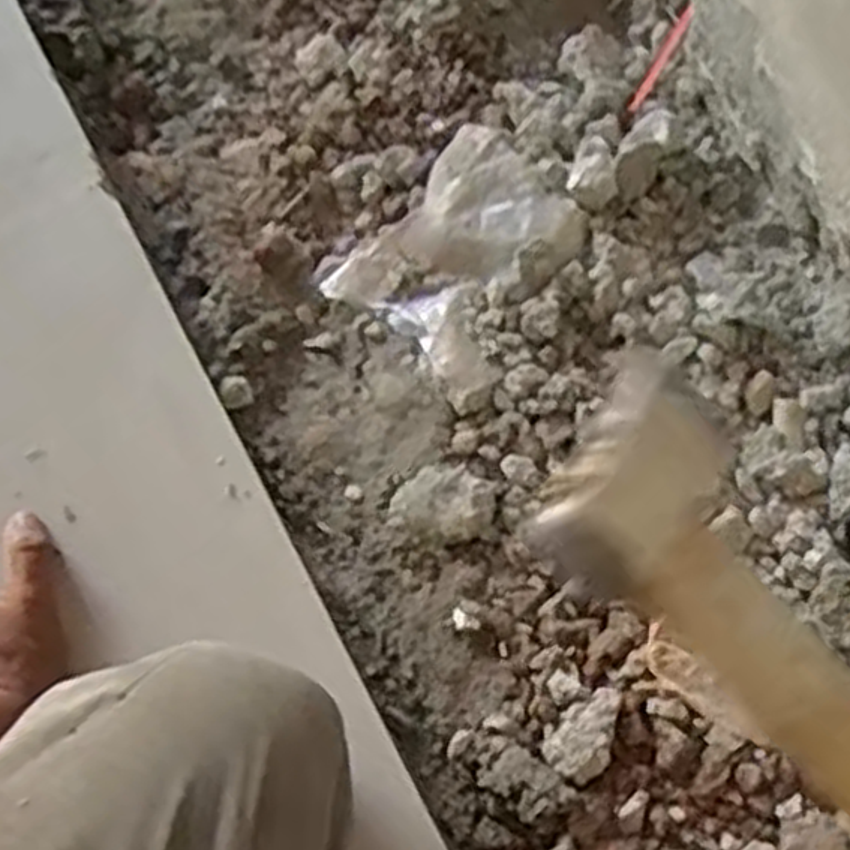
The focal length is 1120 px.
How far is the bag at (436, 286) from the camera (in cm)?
64.7
